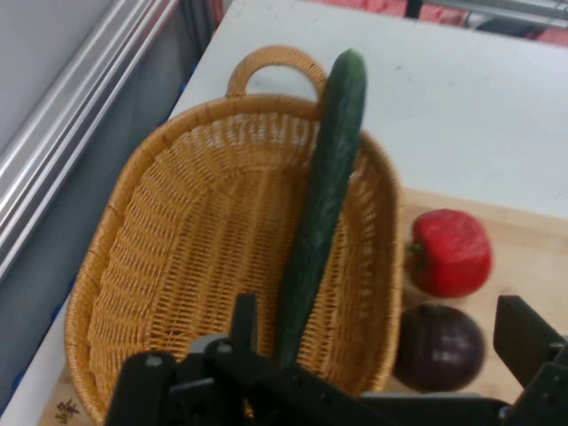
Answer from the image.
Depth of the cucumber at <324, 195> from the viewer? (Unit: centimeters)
44.3
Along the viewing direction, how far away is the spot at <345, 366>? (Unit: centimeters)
43.0
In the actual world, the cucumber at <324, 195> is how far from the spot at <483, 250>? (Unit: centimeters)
14.3
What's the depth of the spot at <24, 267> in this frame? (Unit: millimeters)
497
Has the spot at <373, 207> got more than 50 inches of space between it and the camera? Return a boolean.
false
